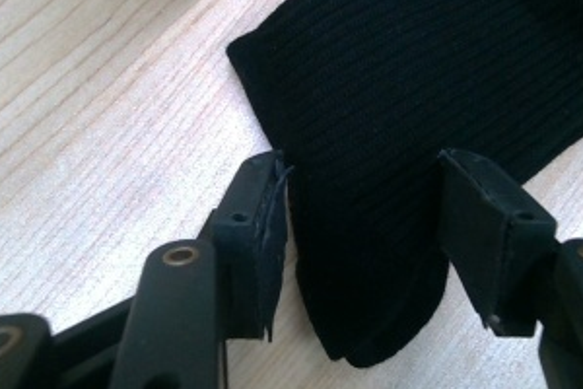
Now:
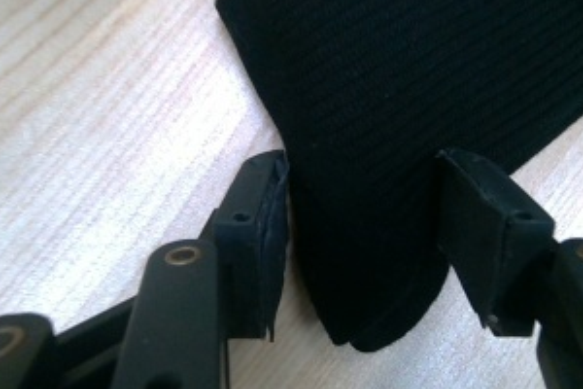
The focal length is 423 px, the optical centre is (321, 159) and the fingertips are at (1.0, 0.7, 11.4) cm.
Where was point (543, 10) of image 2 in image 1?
[527, 51]
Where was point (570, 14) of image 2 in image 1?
[551, 54]
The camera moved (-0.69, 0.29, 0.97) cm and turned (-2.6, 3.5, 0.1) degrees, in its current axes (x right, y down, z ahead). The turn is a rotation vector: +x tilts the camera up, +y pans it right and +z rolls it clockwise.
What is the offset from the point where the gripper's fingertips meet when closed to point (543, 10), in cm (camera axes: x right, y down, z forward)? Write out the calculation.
Match in image 1: (527, 51)
Lens distortion: small
Without the rotation = (527, 51) rotated by (2.6, -3.5, -0.1) degrees = (498, 33)
Shift in x = 498 − 543 = -45 px
Pixels from centre = 498 − 321 = 177 px
Depth = (focal length × move right − pixels from centre × move ahead) ÷ shift = (423 × (-0.69) − 177 × 0.97) ÷ (-45) = (-291.87 − 171.69) ÷ (-45) = -463.56 ÷ (-45) = 10.3 cm
Right of the camera = (x − centre x) × depth ÷ focal length = (543 − 321) × 10.3 ÷ 423 = 5.4 cm
Down from the camera = (y − centre y) × depth ÷ focal length = (10 − 159) × 10.3 ÷ 423 = -3.6 cm
From the fingertips = (right, down, depth) − fingertips = (5.4, -3.6, 10.3) − (1.0, 0.7, 11.4) = (4.4, -4.3, -1.1) cm
Between the fingers? no
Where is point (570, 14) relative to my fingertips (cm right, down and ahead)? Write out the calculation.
Match in image 1: (551, 54)
Lens distortion: small
Without the rotation = (551, 54) rotated by (2.6, -3.5, -0.1) degrees = (521, 37)
Shift in x = 521 − 570 = -49 px
Pixels from centre = 521 − 321 = 200 px
Depth = (focal length × move right − pixels from centre × move ahead) ÷ shift = (423 × (-0.69) − 200 × 0.97) ÷ (-49) = (-291.87 − 194) ÷ (-49) = -485.87 ÷ (-49) = 9.9 cm
Right of the camera = (x − centre x) × depth ÷ focal length = (570 − 321) × 9.9 ÷ 423 = 5.8 cm
Down from the camera = (y − centre y) × depth ÷ focal length = (14 − 159) × 9.9 ÷ 423 = -3.4 cm
From the fingertips = (right, down, depth) − fingertips = (5.8, -3.4, 9.9) − (1.0, 0.7, 11.4) = (4.8, -4.1, -1.5) cm
Between the fingers? no
